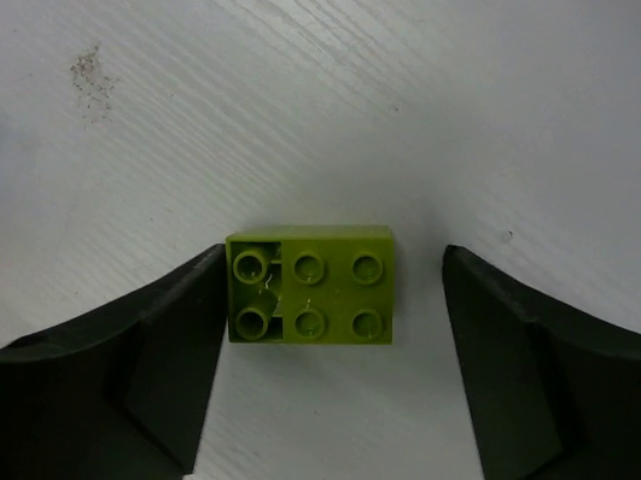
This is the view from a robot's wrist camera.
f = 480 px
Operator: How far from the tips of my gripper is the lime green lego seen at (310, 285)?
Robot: around 1.9 centimetres
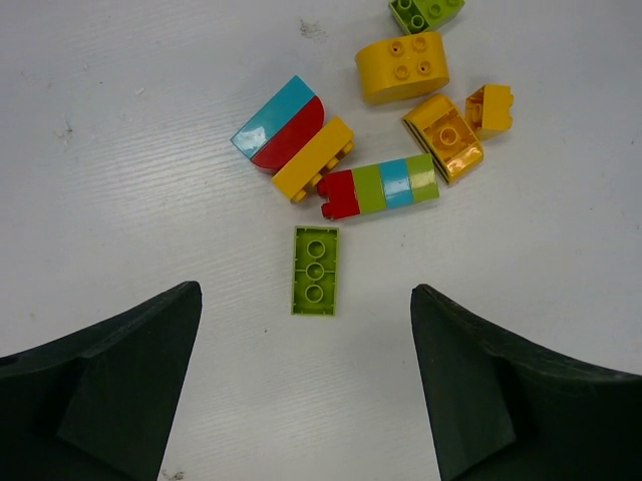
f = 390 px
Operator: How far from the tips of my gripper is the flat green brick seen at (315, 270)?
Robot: around 13.1 centimetres
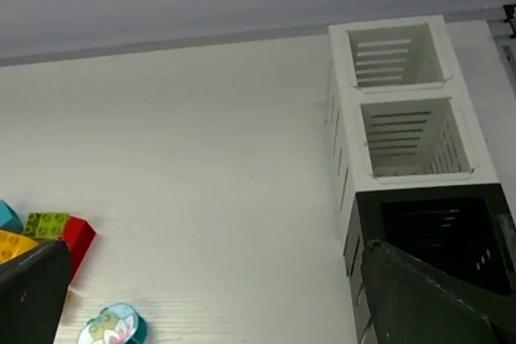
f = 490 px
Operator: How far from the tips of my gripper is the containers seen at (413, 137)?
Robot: around 36.2 centimetres
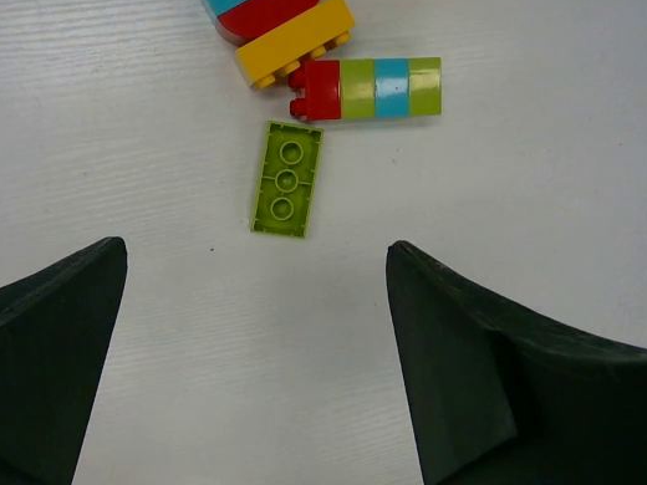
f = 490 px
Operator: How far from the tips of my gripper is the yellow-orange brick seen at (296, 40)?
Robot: around 14.3 centimetres
